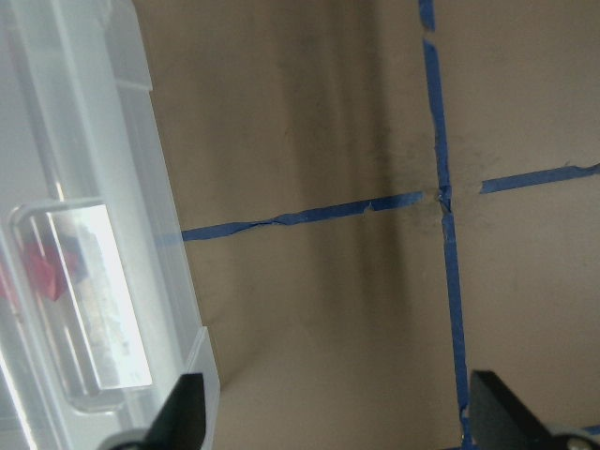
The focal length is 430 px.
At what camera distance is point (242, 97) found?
1.062 ft

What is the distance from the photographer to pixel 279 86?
1.056 ft

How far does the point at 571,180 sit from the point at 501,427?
0.278m

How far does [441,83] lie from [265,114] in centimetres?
13.2

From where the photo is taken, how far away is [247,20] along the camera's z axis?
0.311 m

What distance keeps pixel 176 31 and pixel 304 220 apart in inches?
6.62

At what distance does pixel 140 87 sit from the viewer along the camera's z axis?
1.055 feet

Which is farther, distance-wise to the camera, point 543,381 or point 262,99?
point 543,381

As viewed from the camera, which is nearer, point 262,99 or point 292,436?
point 262,99

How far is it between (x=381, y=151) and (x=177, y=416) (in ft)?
0.845

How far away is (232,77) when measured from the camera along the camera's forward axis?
1.051 feet

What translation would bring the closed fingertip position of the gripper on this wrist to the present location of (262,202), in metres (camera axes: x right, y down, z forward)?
(-0.045, -0.075, 0.182)

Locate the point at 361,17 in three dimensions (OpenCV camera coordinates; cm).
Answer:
(4.0, -14.7, 31.1)

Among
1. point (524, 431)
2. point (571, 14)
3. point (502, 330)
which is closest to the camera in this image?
point (524, 431)

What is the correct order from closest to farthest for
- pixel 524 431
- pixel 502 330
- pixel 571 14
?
pixel 524 431
pixel 571 14
pixel 502 330

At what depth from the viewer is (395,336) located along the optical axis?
0.367 metres

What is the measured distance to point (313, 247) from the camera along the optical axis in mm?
350

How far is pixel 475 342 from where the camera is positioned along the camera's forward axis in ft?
1.210

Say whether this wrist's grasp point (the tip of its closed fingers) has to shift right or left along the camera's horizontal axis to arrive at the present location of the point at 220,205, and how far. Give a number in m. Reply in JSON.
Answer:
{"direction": "left", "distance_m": 0.078}

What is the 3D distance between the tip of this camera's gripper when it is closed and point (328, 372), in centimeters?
22.7

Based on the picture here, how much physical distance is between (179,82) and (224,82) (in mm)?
33

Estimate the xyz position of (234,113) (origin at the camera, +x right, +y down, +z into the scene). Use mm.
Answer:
(-53, -82, 327)

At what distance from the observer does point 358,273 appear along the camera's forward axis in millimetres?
355

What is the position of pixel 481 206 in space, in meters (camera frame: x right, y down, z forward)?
(0.139, -0.012, 0.342)

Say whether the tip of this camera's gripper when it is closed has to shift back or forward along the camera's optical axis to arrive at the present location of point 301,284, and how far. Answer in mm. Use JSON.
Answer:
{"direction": "forward", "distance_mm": 197}

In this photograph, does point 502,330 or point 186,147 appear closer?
point 186,147

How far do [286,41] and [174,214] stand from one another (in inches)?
6.15
